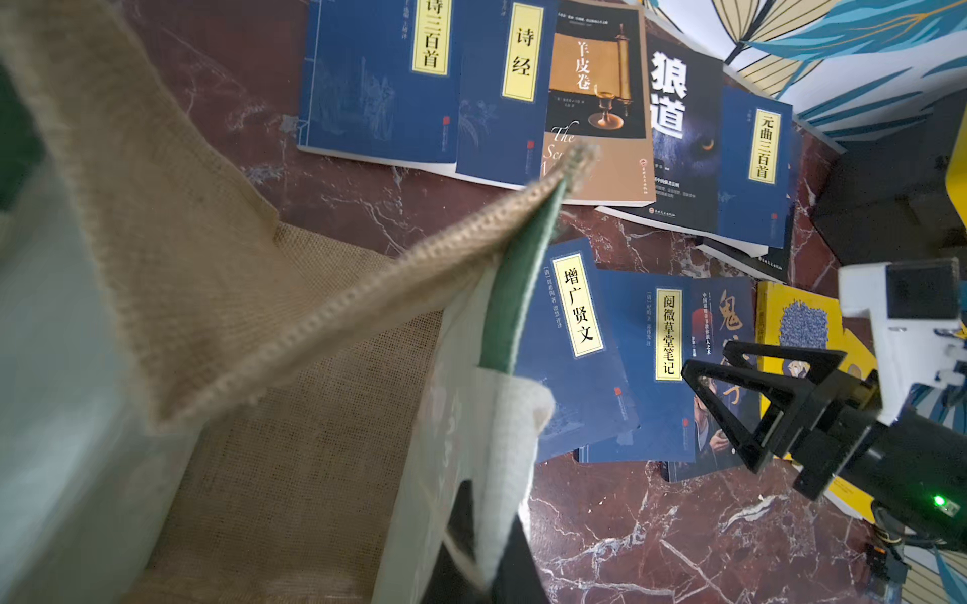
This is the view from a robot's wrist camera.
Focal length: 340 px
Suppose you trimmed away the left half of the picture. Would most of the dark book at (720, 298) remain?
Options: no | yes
yes
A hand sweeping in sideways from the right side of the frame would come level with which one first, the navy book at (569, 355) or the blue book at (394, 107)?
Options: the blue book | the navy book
the navy book
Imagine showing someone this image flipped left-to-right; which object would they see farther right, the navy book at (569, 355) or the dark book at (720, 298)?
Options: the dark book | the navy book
the navy book
